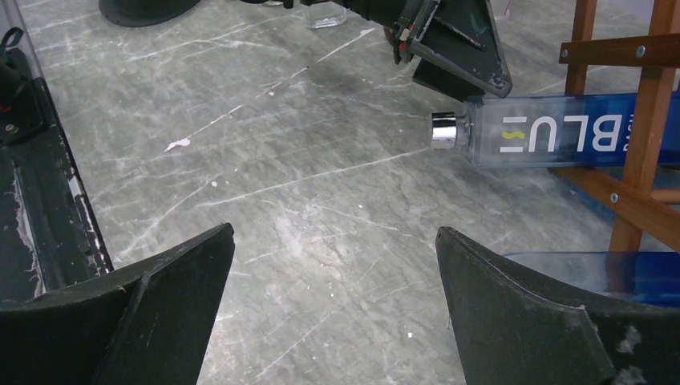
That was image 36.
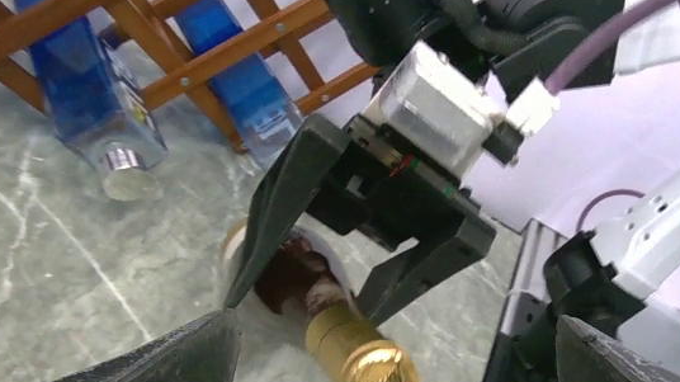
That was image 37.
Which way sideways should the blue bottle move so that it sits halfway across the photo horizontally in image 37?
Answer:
Right
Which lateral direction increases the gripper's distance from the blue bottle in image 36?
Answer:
Left
